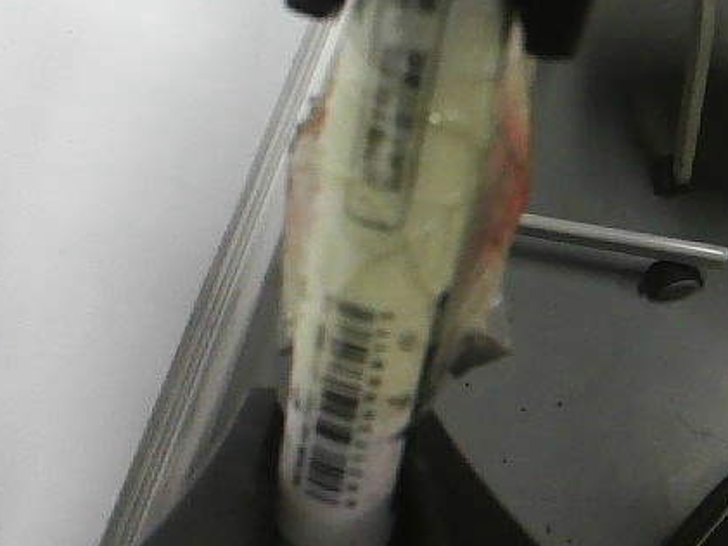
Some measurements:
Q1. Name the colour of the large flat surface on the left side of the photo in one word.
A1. White

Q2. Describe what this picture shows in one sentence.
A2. A blurry, pale tube-shaped object with a printed barcode is held up close by a dark gripper, with a white surface on the left and a grey floor behind it.

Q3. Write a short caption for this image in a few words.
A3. Gripper holding a barcoded tube

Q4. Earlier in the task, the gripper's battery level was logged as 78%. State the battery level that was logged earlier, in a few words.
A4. 78%

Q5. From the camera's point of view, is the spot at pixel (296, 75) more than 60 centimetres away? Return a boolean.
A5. False

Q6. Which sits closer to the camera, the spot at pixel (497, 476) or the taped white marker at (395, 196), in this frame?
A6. taped white marker at (395, 196)

